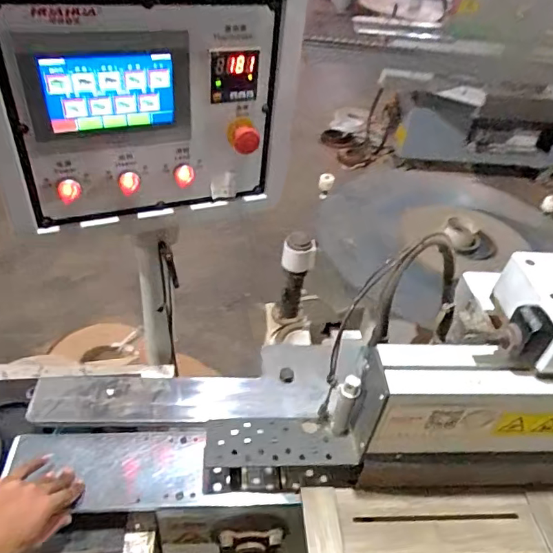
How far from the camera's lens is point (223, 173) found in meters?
0.748

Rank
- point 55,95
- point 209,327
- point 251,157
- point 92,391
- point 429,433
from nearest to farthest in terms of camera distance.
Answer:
point 55,95 → point 429,433 → point 251,157 → point 92,391 → point 209,327

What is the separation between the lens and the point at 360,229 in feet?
4.826

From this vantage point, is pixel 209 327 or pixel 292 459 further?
pixel 209 327

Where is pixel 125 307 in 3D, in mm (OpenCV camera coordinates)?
(-733, 153, 2330)

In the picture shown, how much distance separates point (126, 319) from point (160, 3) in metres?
1.924

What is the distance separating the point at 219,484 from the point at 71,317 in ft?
5.910

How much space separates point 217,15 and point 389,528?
2.419 feet

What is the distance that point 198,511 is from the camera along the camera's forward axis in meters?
0.731

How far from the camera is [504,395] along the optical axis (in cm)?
63.0

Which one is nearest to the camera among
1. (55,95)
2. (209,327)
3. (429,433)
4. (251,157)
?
(55,95)

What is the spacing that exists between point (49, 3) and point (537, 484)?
935 mm

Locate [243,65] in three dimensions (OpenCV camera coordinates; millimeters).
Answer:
(-44, -275, 639)

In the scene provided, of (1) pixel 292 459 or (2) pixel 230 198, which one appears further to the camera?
(2) pixel 230 198

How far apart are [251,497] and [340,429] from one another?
0.559 ft

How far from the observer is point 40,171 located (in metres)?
0.635

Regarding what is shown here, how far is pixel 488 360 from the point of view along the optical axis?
0.669m

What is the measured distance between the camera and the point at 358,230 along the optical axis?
58.01 inches

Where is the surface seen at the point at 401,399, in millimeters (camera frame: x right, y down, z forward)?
(159, 157, 618)

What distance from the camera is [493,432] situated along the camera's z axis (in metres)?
0.684

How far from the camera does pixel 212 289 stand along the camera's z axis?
237.9 cm

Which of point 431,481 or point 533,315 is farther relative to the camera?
point 431,481

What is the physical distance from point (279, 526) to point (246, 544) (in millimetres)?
59
